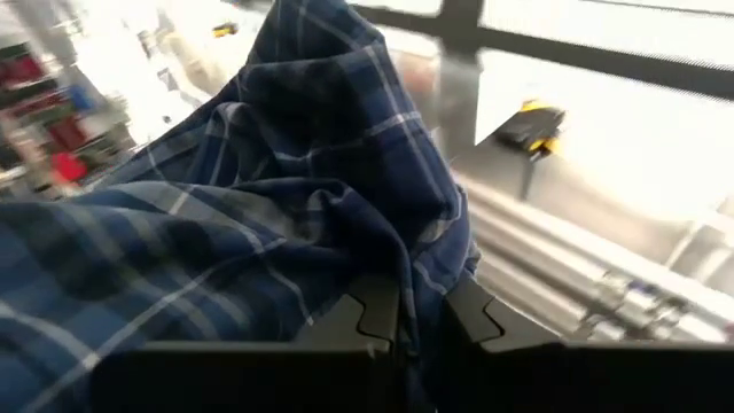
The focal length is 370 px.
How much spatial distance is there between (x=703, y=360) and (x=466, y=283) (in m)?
0.047

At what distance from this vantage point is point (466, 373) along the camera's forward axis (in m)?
0.063

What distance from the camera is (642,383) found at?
35 millimetres

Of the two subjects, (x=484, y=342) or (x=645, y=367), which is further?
(x=484, y=342)

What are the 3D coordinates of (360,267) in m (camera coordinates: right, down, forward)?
(-0.002, 0.016, 0.097)

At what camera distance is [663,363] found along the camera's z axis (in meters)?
0.034

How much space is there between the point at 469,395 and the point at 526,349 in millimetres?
23

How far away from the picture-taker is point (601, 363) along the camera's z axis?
0.111 feet

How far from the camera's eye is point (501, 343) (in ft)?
0.183

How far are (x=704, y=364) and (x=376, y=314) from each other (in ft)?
0.143

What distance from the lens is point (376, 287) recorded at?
7.7cm

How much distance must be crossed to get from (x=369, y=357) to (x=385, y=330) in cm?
2.7

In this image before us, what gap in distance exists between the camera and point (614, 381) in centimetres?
3.5

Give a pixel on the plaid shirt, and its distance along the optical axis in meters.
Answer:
(407, 270), 0.081 meters

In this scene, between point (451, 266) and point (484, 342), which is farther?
point (451, 266)

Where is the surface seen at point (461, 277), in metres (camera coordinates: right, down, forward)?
(0.021, 0.016, 0.082)

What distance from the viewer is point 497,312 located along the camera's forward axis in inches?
2.61

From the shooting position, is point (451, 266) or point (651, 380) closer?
point (651, 380)
